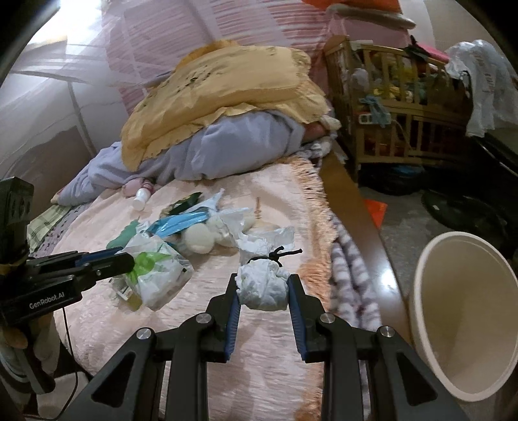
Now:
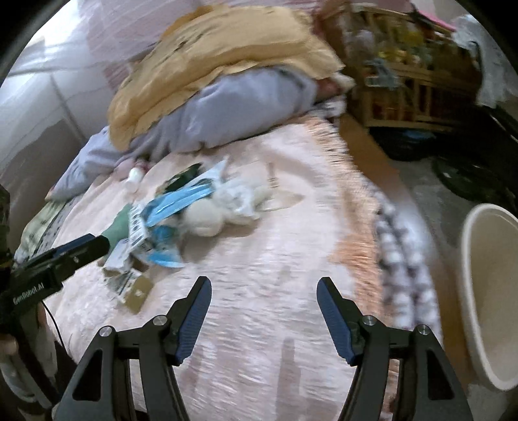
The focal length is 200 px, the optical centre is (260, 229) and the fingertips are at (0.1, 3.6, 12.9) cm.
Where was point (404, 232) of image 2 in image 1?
[355, 256]
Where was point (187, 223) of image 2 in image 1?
[185, 242]
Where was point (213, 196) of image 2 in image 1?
[208, 221]
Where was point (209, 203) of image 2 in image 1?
[205, 227]
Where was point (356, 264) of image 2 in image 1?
[310, 280]
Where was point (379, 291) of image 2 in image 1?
[327, 301]
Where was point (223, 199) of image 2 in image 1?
[216, 225]
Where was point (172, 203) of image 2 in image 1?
[175, 224]
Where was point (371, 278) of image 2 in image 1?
[321, 291]
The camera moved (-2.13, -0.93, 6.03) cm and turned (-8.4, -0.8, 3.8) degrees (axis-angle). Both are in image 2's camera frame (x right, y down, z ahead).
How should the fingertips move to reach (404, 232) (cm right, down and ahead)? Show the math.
Same point in image 1: (355, 256)
Lens distortion: too large to triangulate
Depth ≈ 15.7 cm
Right of the camera ≈ 13.9 cm
Down from the camera ≈ 0.2 cm
From the fingertips = (right, down, depth) - fingertips = (13.9, 0.2, 15.7) - (0.1, 3.6, 12.9) = (13.8, -3.4, 2.8) cm
Would closing now pinch that exact spot? no
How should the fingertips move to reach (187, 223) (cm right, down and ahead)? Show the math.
Same point in image 1: (185, 242)
Lens distortion: small
With the camera's turn undone = (185, 242) rotated by (8.4, 0.8, -3.8) degrees = (188, 217)
Disparity in y = 217 - 223 = -6 px, too small to triangulate
Depth ≈ 23.0 cm
Right of the camera ≈ -8.8 cm
Down from the camera ≈ -0.8 cm
From the fingertips = (right, down, depth) - fingertips = (-8.8, -0.8, 23.0) - (0.1, 3.6, 12.9) = (-8.9, -4.4, 10.1) cm
Would closing now pinch that exact spot? no
